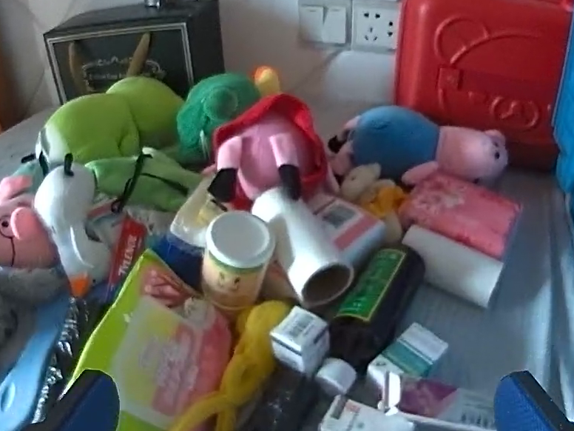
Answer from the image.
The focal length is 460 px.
From the viewpoint of someone looking back toward the camera, is the black box located at <174, 37> on their right or left? right
Does the red case located at <482, 47> come before or after the image centre in a right-to-left scan? before
